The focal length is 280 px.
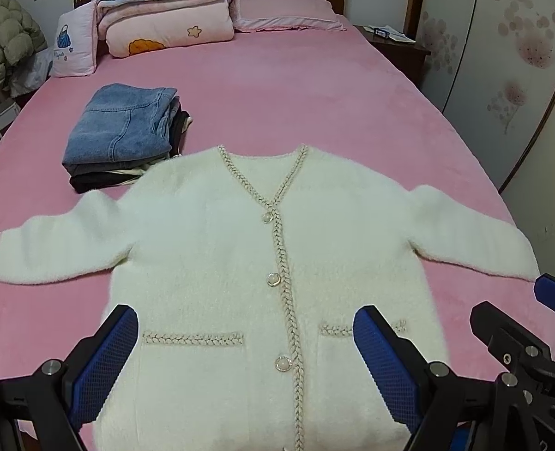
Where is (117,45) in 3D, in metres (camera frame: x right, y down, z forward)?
(-0.724, -0.873, 0.986)

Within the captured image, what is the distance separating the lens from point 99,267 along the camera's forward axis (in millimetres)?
411

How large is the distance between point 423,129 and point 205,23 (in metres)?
1.018

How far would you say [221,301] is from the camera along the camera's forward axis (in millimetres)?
399

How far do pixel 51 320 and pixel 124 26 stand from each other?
1281 millimetres

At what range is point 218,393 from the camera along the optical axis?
1.030 feet

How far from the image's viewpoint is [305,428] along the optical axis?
0.289 metres

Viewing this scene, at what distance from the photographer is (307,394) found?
1.034 feet

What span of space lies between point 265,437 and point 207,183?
18.01 inches

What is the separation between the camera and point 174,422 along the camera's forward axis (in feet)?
0.925

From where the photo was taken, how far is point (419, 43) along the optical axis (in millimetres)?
1613

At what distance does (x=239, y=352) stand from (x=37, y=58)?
2.104 metres

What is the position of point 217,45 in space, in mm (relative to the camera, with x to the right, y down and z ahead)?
(-248, -829, 1091)

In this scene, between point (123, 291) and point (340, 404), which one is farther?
point (123, 291)

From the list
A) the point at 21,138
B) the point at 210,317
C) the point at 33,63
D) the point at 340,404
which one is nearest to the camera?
the point at 340,404

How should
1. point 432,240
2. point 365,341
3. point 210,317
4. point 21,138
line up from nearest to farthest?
point 365,341 < point 210,317 < point 432,240 < point 21,138

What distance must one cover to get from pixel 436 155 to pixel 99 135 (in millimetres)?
845

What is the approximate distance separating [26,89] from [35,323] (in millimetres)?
1779

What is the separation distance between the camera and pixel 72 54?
0.893 m

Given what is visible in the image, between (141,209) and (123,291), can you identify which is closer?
(123,291)

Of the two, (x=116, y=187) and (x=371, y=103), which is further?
(x=371, y=103)

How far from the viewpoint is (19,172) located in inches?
22.94

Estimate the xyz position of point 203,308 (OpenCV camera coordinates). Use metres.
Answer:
(-0.106, 0.121, 0.390)
